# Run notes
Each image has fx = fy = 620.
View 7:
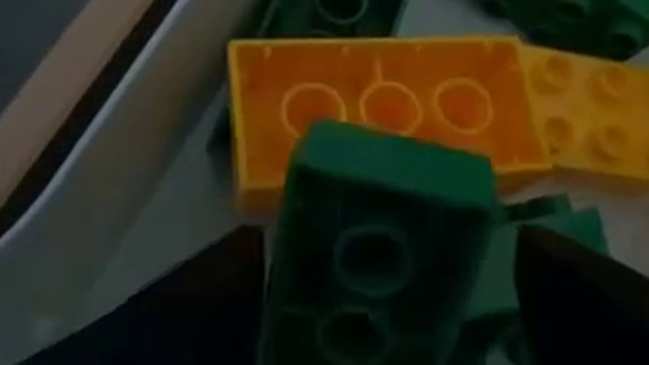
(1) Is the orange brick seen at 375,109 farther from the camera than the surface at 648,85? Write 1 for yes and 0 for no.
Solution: 0
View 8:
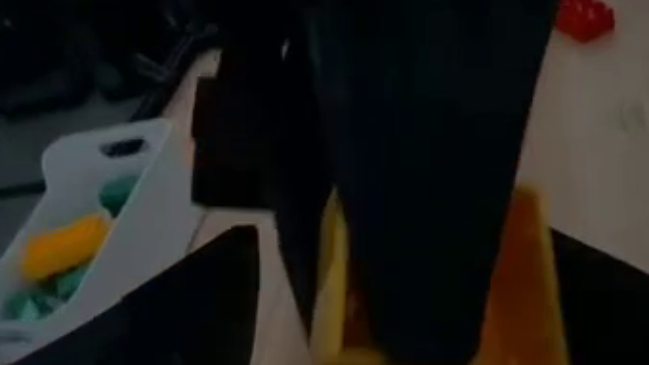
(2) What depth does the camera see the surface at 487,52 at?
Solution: 8.5 centimeters
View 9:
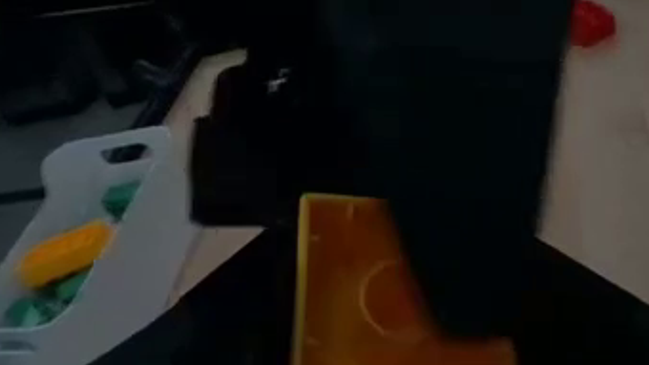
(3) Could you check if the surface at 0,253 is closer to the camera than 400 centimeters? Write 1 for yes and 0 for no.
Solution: 1
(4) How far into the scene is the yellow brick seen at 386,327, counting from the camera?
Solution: 8.6 centimeters
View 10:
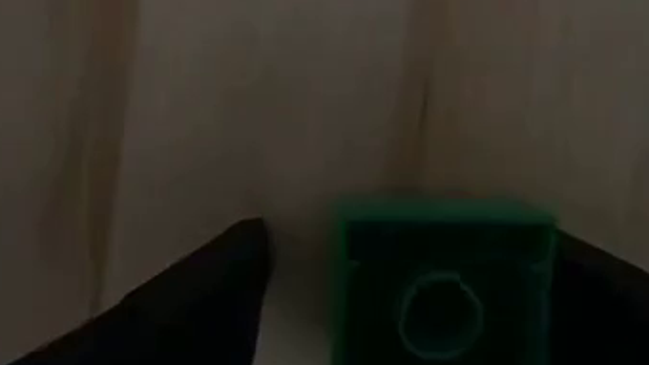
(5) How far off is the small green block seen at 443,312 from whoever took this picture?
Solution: 8.7 centimeters
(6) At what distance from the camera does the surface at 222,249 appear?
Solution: 9.5 centimeters
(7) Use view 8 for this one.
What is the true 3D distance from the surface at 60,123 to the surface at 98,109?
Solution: 21.4 centimeters
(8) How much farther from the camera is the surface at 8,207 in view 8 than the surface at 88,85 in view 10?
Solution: 242.2 centimeters
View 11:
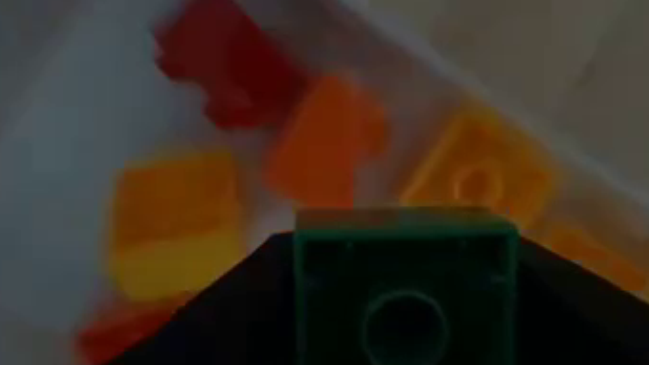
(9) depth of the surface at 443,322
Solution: 8.6 centimeters
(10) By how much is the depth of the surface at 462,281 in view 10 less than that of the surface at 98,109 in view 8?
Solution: 278.2 centimeters
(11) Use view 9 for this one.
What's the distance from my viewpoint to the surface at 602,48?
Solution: 50.7 centimeters
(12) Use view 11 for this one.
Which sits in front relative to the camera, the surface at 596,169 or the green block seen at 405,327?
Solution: the green block seen at 405,327
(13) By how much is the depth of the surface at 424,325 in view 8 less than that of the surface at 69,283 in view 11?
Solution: 12.0 centimeters
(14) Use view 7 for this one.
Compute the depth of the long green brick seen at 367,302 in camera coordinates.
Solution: 9.5 centimeters
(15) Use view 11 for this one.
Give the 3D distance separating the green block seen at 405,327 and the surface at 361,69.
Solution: 11.4 centimeters
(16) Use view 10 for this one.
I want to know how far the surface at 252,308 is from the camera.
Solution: 10.0 centimeters
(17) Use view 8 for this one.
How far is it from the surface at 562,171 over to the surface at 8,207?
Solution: 254.7 centimeters
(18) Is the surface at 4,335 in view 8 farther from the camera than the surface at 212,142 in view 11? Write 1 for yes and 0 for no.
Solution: 1
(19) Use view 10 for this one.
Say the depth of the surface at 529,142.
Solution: 10.9 centimeters
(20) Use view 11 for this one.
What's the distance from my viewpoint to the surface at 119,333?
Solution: 17.1 centimeters
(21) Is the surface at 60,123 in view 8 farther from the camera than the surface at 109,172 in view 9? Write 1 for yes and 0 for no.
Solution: 1
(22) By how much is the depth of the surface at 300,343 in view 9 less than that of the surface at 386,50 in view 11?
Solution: 10.2 centimeters
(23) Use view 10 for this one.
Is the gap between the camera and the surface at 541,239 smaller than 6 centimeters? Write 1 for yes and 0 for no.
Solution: 0
